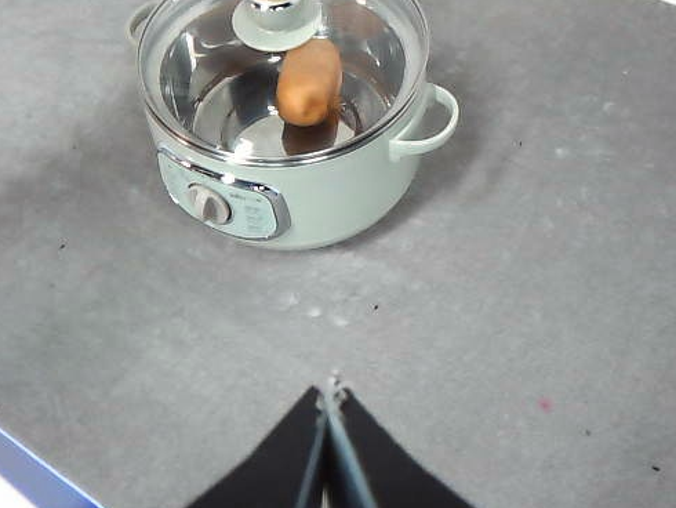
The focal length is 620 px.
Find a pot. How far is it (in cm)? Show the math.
Pixel: (287, 171)
Opposite edges: (156, 147), (430, 45)
Size in the image = sqrt((430 - 156)^2 + (147 - 45)^2) = 292 px
Physical size: about 23.5 cm
Distance from the camera = focal length * physical size / size in the image = 620 * 23.5 / 292 = 49.9 cm
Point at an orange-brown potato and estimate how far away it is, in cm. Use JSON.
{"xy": [308, 82], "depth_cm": 53.8}
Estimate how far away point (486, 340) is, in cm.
52.4
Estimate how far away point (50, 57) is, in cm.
70.5
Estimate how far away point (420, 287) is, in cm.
55.1
